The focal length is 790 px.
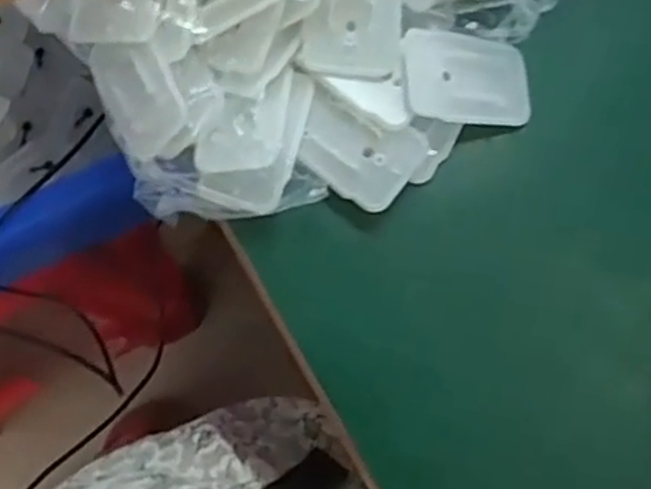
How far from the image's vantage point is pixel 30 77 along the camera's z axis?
56.7 cm

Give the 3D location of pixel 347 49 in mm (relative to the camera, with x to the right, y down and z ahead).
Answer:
(10, -92, 364)

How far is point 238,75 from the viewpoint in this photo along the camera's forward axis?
1.172 feet

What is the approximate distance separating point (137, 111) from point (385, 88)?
0.386ft

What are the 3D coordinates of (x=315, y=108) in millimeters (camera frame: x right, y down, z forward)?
(-5, -65, 371)

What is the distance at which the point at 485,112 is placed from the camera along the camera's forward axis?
0.375m

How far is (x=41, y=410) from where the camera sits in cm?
105.0

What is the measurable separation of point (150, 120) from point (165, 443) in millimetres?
219

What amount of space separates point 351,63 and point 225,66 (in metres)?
0.059

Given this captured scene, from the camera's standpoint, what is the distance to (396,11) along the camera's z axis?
14.13 inches

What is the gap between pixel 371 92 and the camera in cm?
36.7

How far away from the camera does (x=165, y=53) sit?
354mm

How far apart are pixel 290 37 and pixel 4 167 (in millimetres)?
275

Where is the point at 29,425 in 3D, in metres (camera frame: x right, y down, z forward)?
(-0.389, 0.232, 1.055)

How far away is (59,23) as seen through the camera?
36.0 centimetres

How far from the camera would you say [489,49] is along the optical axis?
0.376 m

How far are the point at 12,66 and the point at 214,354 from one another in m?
0.505

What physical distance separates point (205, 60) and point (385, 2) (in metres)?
0.089
